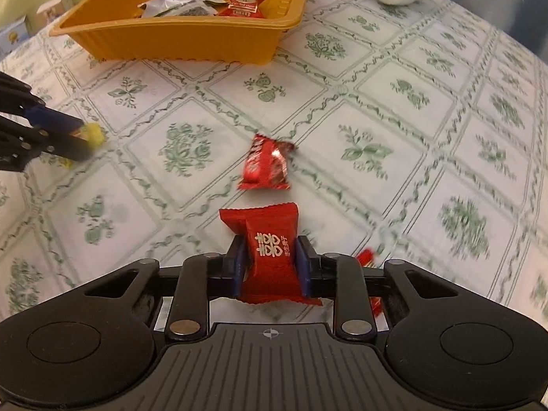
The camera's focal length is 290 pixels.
[request] At a constant speed, which of the red packet at pixel x=266, y=249 or the loose foil candy at pixel x=266, y=163 would the camera reach sooner if heading straight for it? Return JSON.
[reply] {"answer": "the red packet"}
[request] If the rule is 'grab the loose foil candy at pixel x=266, y=163 unless it is closer to the camera than the red packet at pixel x=266, y=249', should the loose foil candy at pixel x=266, y=163 be grabbed? Return JSON.
[reply] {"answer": "yes"}
